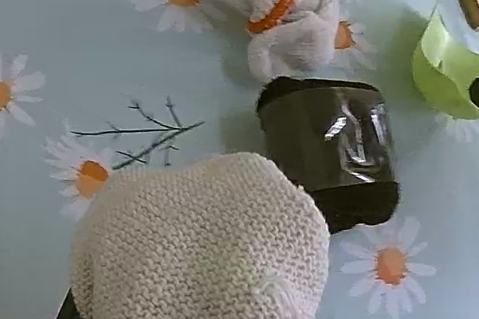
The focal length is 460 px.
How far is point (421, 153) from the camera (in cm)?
27.1
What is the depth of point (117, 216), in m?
0.10
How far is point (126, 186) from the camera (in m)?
0.11
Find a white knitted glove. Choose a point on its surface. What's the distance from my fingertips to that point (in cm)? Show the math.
Where the fingertips would meet: at (175, 298), depth ≈ 13.1 cm
White knitted glove: at (196, 269), depth ≈ 8.9 cm
Ahead = object depth - fingertip depth = 8.9 - 13.1 = -4.2 cm
Right of the fingertips ≈ 0.4 cm
Down from the fingertips ≈ -1.7 cm
Distance = √(ahead² + right² + down²) = √((-4.2)² + 0.4² + (-1.7)²) = 4.5 cm
